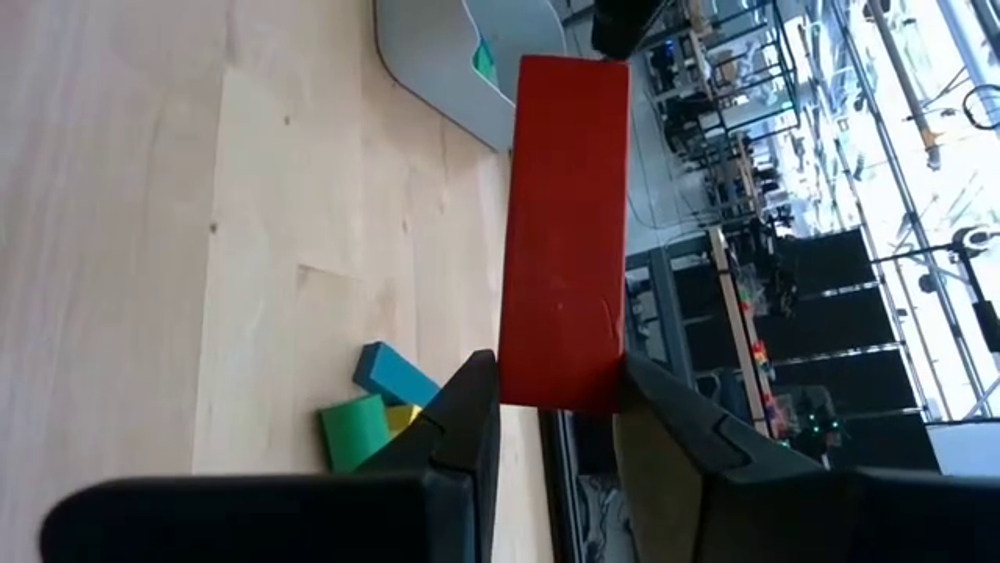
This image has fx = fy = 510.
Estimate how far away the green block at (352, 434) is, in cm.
25.1
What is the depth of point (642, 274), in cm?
295.1
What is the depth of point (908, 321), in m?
3.43
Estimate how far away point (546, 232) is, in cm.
10.8
